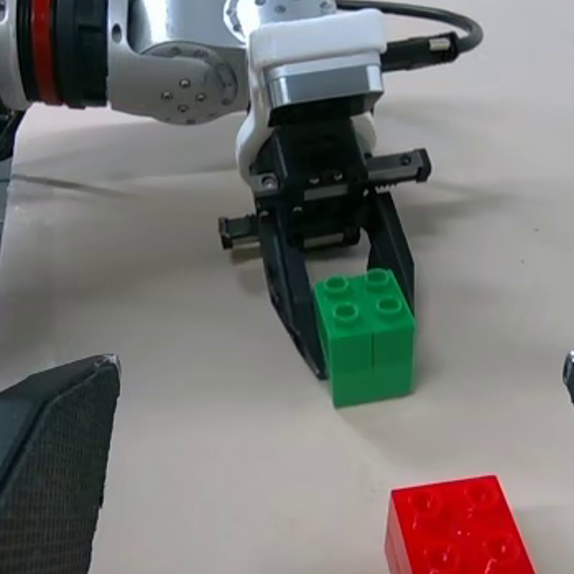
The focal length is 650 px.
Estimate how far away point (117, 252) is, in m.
0.321
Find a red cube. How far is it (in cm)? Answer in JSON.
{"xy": [462, 571], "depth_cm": 16.2}
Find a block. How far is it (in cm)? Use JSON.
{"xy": [367, 328], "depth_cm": 21.9}
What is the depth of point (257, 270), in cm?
30.3
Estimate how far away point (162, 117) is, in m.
0.318
